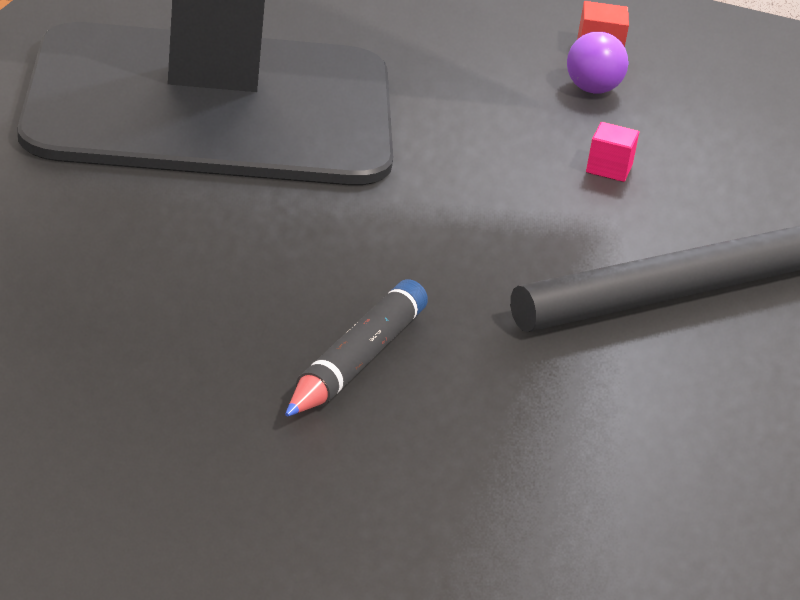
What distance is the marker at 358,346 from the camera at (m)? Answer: 0.97
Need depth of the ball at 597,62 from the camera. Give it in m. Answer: 1.25
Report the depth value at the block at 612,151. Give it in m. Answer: 1.17
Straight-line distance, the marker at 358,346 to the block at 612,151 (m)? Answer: 0.27
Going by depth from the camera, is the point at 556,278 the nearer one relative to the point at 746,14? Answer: yep
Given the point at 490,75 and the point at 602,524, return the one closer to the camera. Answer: point at 602,524
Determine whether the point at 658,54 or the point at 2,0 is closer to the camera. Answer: point at 658,54
